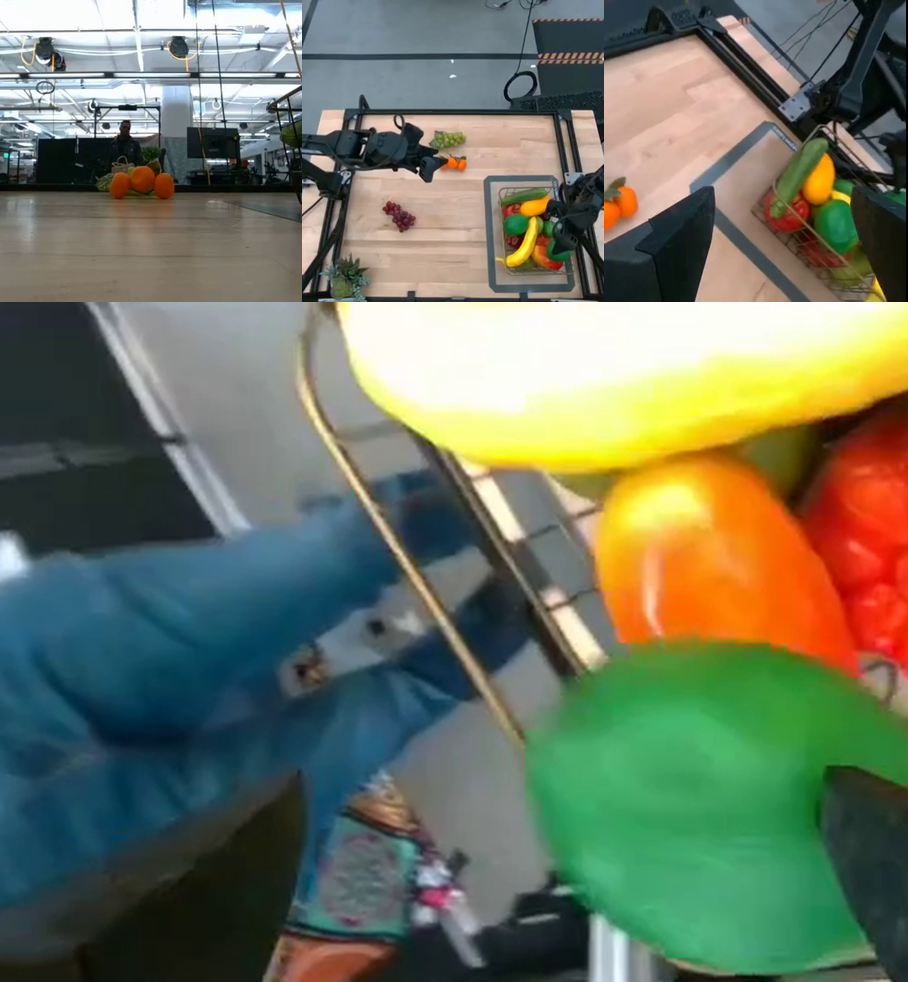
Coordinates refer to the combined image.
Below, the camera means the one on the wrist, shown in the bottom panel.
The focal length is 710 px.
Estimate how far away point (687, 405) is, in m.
0.126
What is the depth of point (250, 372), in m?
1.883
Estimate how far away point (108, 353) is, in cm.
224.6
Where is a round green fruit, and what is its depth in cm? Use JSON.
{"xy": [710, 801], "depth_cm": 11.9}
